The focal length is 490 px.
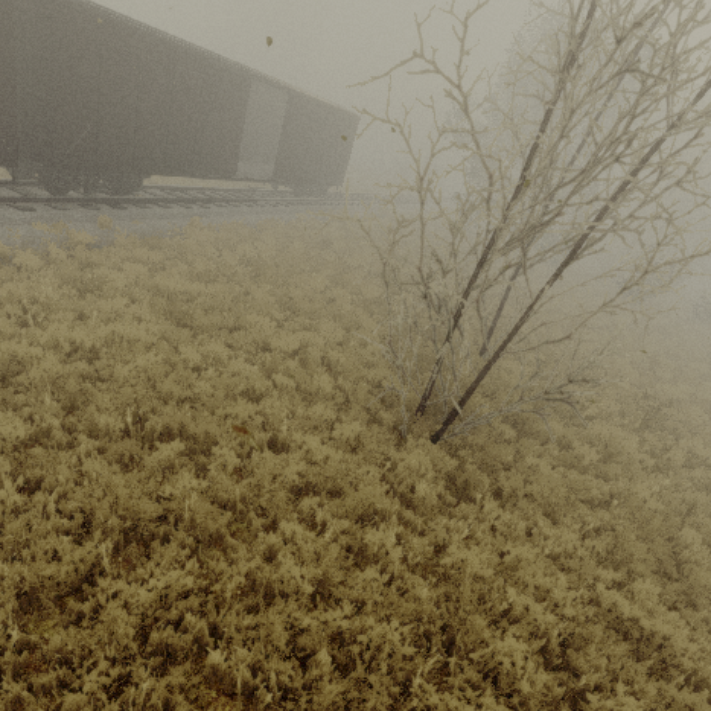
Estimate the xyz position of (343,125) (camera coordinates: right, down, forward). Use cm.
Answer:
(-71, -1179, 2614)

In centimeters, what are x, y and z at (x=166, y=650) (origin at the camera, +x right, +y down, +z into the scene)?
(-177, 276, 429)

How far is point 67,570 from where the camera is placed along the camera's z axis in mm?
4359

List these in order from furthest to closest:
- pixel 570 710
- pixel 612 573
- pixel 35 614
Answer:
pixel 612 573
pixel 570 710
pixel 35 614

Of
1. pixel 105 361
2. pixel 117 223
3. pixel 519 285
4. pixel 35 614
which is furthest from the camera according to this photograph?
pixel 519 285

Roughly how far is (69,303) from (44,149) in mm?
5686

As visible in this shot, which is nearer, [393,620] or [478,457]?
[393,620]

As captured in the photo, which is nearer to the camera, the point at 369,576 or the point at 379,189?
the point at 369,576

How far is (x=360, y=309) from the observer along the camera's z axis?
14.0 metres

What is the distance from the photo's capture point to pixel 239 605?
4.67 metres

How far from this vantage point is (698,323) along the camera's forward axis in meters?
30.4

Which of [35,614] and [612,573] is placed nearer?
[35,614]

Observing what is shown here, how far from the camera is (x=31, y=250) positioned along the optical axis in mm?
10938

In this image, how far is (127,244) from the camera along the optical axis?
42.5ft

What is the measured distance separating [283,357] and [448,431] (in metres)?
3.49

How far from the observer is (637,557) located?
286 inches

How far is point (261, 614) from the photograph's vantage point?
14.7 ft

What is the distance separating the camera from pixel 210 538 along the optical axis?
216 inches

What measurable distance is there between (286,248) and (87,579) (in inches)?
571

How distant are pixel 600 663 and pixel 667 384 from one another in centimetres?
1344

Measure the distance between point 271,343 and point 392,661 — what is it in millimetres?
6746

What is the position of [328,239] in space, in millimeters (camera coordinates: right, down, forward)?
(-1177, -4666, 20300)
